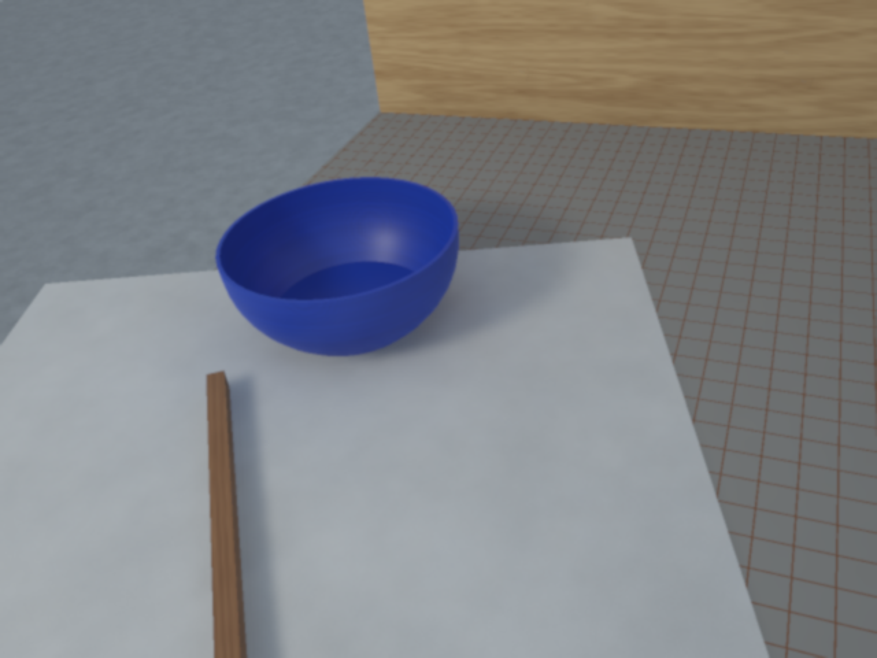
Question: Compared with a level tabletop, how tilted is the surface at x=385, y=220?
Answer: 69°.

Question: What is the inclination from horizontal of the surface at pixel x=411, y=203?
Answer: 83°.

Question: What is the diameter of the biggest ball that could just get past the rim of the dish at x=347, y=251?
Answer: 14cm.

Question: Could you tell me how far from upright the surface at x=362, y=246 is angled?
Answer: 38°.

